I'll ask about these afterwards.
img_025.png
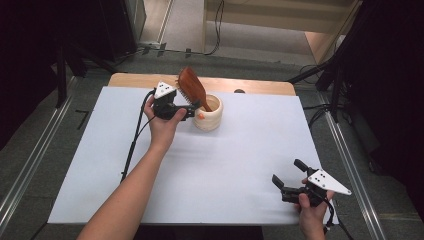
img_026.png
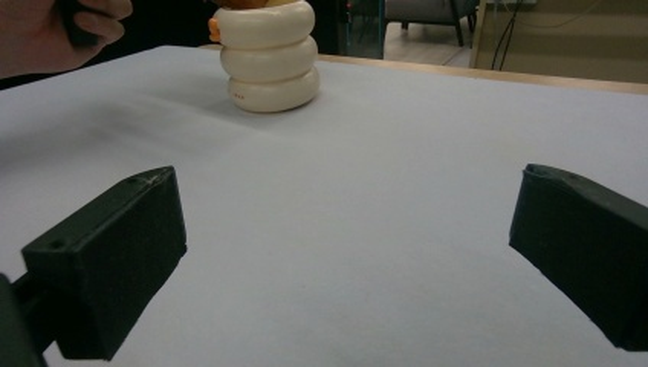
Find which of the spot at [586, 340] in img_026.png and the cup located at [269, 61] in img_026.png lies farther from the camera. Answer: The cup located at [269, 61] in img_026.png
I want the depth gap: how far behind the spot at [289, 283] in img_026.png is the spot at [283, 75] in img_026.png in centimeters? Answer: About 15.7 centimetres
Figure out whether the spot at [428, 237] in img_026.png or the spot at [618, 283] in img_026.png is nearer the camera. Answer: The spot at [618, 283] in img_026.png
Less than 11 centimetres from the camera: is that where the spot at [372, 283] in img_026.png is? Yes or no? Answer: No
